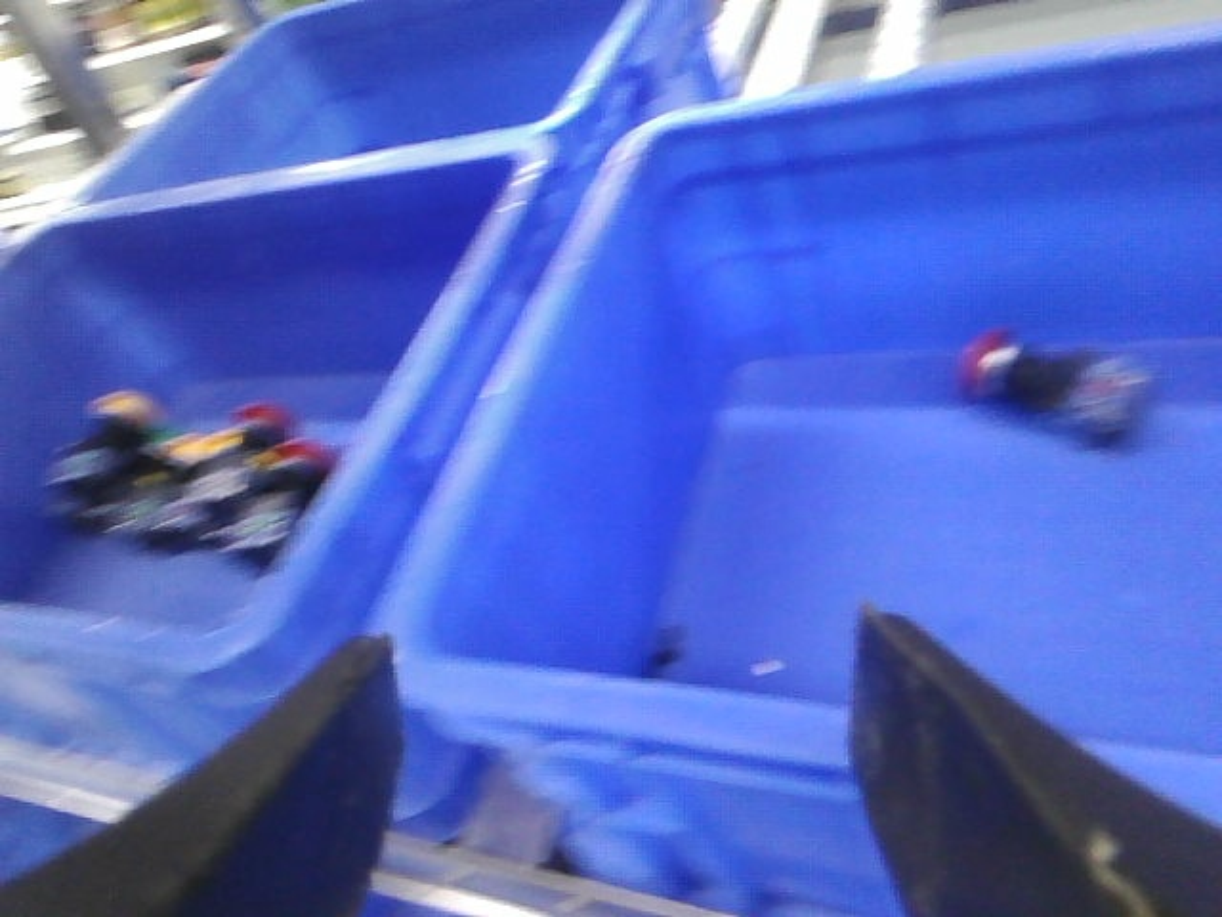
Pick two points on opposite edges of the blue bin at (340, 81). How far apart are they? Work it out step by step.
True size ≈ 43.4 cm
Opposite edges: (179, 103), (709, 67)
Size in pixels = √((709 - 179)² + (103 - 67)²) = 531 px
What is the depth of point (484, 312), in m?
0.42
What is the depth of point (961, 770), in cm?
8.5
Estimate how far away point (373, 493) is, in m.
0.35
